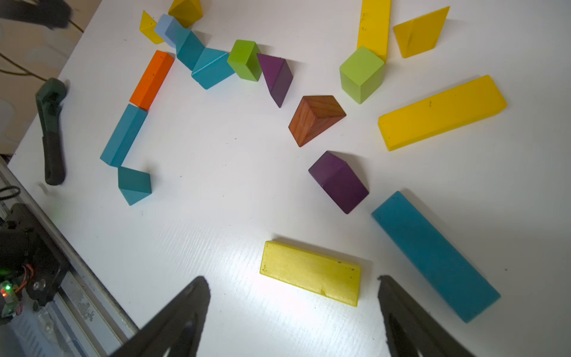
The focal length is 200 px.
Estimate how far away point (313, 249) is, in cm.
19.3
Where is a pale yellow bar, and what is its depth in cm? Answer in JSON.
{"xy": [311, 271], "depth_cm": 17.6}
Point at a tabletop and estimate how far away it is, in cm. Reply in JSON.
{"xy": [216, 216], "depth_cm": 23.2}
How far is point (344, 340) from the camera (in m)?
0.169
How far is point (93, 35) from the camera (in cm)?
41.8
